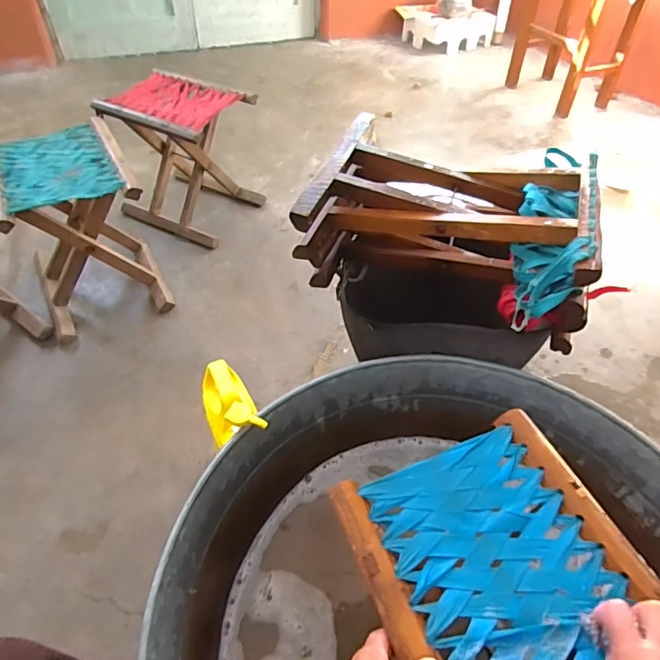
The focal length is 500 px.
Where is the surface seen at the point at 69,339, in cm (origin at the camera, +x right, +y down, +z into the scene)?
(-52.6, 1.9, 101.2)

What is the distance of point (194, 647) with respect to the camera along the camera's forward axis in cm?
57.6

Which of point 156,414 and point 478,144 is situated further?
point 478,144

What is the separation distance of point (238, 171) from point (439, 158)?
619 millimetres

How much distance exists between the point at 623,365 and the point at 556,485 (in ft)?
2.12

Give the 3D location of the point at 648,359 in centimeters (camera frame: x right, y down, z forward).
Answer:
(66.5, 6.1, 105.3)

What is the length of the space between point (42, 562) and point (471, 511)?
0.63 m

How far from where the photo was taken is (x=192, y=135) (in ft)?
3.40

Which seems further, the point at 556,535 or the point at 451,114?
the point at 451,114

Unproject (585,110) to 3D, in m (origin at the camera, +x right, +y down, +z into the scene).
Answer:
(0.969, -0.833, 1.868)

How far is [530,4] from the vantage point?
179.8 cm

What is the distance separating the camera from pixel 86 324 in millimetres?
1057

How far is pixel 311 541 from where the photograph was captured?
2.305ft

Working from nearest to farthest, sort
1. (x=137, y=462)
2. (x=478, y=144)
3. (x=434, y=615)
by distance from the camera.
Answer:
(x=434, y=615) < (x=137, y=462) < (x=478, y=144)

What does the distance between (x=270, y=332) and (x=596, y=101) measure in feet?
5.33

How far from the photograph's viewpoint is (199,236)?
48.44 inches

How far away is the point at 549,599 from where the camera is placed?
0.46 meters

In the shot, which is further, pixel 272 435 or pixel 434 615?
pixel 272 435

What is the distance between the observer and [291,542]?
0.70m

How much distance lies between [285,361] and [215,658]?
51.8cm

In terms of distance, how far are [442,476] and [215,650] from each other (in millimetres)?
349

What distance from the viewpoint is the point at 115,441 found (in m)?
0.92

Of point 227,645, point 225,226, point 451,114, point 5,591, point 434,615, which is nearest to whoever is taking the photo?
point 434,615
